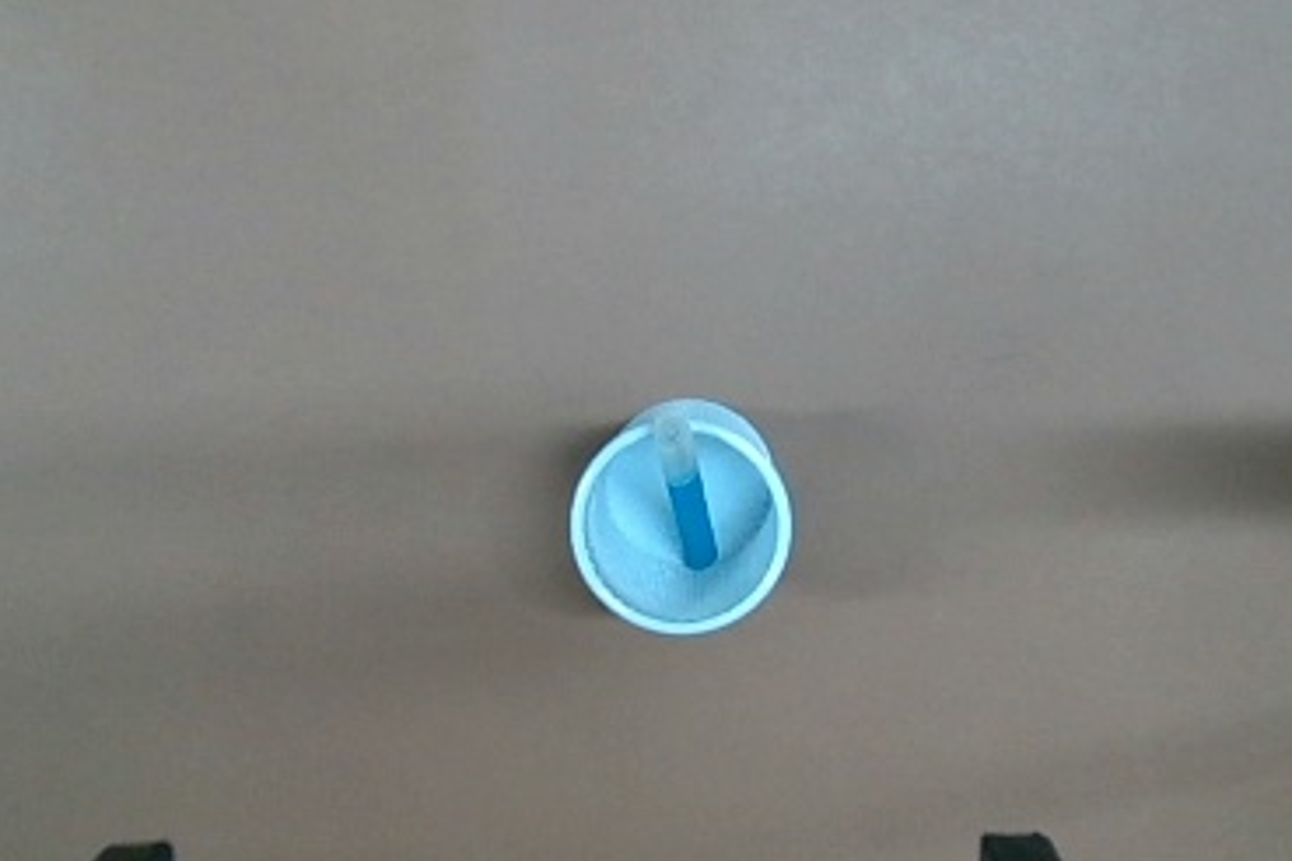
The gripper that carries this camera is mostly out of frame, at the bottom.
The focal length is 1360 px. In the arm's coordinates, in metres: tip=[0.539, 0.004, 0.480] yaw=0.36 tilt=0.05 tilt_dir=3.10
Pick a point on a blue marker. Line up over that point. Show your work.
Blue marker: pixel (674, 439)
Where the gripper would land: (681, 419)
Gap right in the image ≈ -0.003 m
Gap up in the image ≈ -0.008 m
Image right, in the arm's axes = (cos(yaw), sin(yaw)) = (cos(0.36), sin(0.36)) = (0.936, 0.352)
Image up, in the arm's axes = (-sin(yaw), cos(yaw)) = (-0.352, 0.936)
Move = gap right * image right + gap up * image up = -0.003 * (0.936, 0.352) + (-0.008) * (-0.352, 0.936) = (0.000, -0.009) m
New position = tip + move = (0.539, 0.004) + (0.000, -0.009) = (0.539, -0.005) m
Distance to move = sqrt(0.000^2 + (-0.009)^2) = 0.009 m
Already lined up (within 0.02 m)? 0.009 < 0.02, so yes
